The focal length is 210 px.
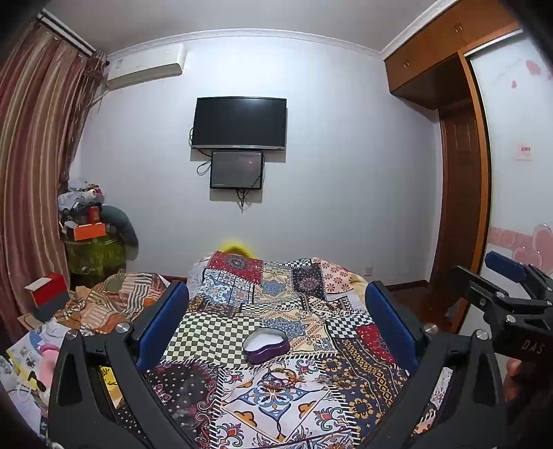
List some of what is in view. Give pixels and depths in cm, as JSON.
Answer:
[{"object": "dark TV", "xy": [239, 123], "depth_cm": 148.1}, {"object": "air conditioner", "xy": [147, 67], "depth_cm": 123.1}, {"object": "wooden wardrobe", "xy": [456, 173], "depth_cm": 151.1}, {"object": "patchwork quilt", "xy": [283, 304], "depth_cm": 64.5}, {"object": "smaller screen", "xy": [237, 170], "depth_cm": 152.6}]

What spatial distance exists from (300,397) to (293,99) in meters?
1.84

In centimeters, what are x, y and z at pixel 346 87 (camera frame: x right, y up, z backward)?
(63.2, 122.9, -158.1)

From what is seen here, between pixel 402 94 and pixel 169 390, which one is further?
pixel 402 94

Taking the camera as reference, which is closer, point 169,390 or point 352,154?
point 169,390

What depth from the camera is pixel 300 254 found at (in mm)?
1761

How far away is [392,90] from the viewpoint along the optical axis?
1.58 m

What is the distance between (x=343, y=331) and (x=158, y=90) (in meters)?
2.13

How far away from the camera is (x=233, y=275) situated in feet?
2.78

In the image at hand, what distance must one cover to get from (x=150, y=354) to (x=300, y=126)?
1.76 m

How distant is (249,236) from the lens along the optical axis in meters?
1.69

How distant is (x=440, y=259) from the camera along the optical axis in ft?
5.66

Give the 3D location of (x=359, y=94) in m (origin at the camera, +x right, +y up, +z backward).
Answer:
(0.760, 1.183, -1.601)

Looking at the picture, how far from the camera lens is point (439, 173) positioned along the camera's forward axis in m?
1.77

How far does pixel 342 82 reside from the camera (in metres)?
1.57

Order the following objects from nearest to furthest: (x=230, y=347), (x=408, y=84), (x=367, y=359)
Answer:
1. (x=367, y=359)
2. (x=230, y=347)
3. (x=408, y=84)

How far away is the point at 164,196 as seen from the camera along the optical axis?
1.56 m

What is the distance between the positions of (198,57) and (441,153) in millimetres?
2618
